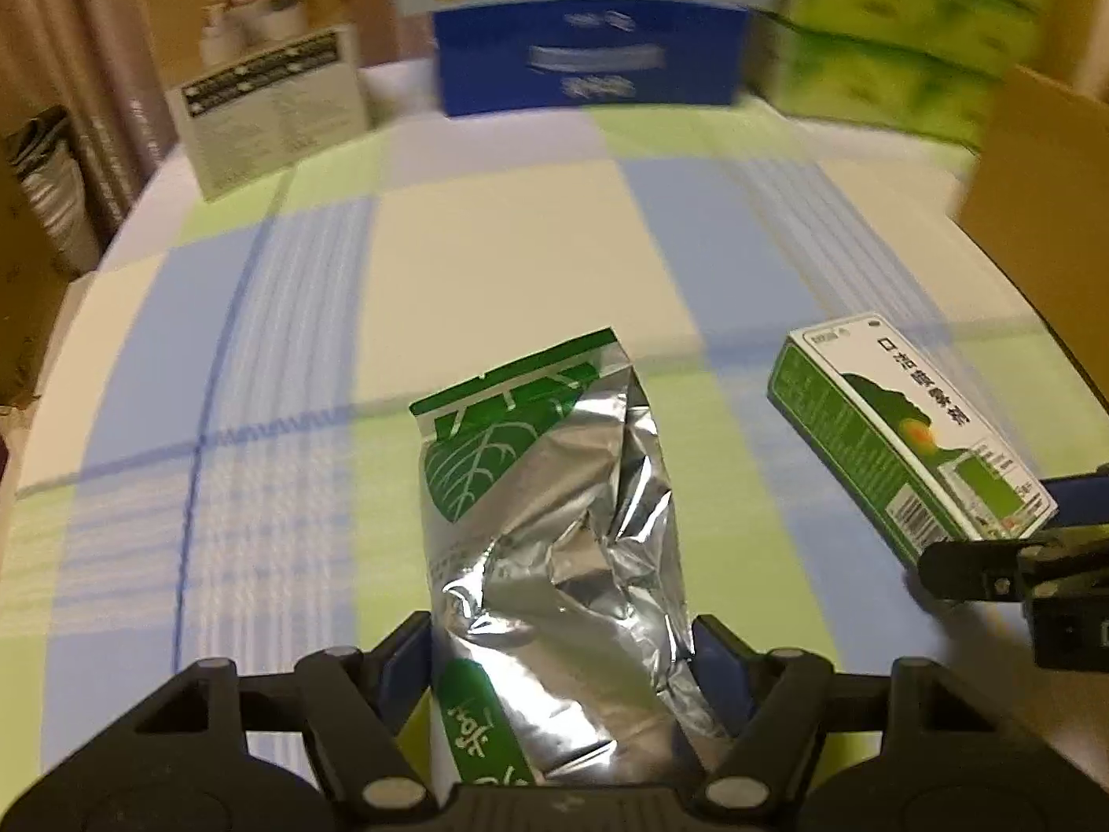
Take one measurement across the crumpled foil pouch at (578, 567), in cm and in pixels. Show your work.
True span ≈ 6.1 cm
Edge pixels: (432, 601), (678, 544)
Span in pixels = √((678 − 432)² + (601 − 544)²) = 253 px
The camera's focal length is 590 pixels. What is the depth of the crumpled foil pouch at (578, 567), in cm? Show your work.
Depth = focal length × true span / span in pixels = 590 × 6.1 / 253 = 14.2 cm
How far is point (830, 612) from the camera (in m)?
0.18
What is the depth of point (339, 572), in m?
0.19
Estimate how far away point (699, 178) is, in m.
0.32
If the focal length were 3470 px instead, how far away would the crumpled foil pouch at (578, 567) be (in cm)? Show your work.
Depth = focal length × true span / span in pixels = 3470 × 6.1 / 253 = 83.7 cm
